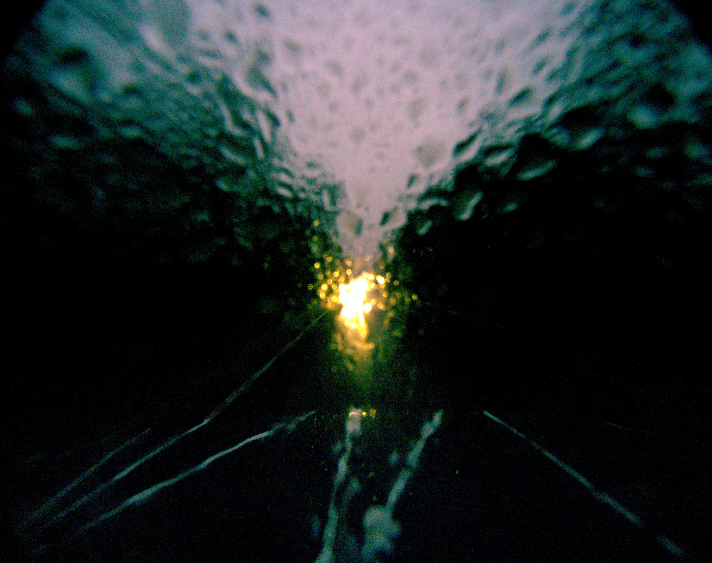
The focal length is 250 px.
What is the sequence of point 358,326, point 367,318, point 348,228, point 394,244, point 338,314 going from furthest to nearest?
point 394,244 → point 348,228 → point 338,314 → point 367,318 → point 358,326

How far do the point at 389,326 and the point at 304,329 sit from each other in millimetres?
3201

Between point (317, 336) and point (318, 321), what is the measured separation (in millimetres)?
3182

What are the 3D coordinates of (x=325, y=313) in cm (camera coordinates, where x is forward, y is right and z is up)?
(1396, -178, -162)

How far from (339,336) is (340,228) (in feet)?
103

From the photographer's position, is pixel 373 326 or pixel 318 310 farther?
pixel 318 310

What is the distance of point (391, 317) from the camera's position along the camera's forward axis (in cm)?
1175

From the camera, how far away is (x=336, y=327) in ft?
31.3

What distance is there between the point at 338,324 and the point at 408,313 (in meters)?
4.43

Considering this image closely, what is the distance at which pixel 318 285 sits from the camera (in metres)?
55.9

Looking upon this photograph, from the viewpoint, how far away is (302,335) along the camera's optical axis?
8.19 meters

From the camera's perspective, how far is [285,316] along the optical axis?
947 cm

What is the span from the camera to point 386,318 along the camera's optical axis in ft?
37.3

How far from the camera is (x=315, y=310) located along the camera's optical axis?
1641 centimetres

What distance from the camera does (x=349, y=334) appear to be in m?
8.10

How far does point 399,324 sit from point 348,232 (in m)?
28.6

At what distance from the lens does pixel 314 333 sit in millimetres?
8553

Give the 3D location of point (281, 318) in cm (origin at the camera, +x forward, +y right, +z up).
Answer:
(930, -282, -127)

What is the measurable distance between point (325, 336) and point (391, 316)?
15.6 ft

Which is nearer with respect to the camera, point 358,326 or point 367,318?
point 358,326

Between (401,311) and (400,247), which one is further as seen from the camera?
(400,247)

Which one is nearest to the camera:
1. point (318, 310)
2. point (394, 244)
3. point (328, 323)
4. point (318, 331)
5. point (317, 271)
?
point (318, 331)

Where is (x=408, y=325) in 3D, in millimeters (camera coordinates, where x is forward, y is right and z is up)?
(9339, 1896, -1540)
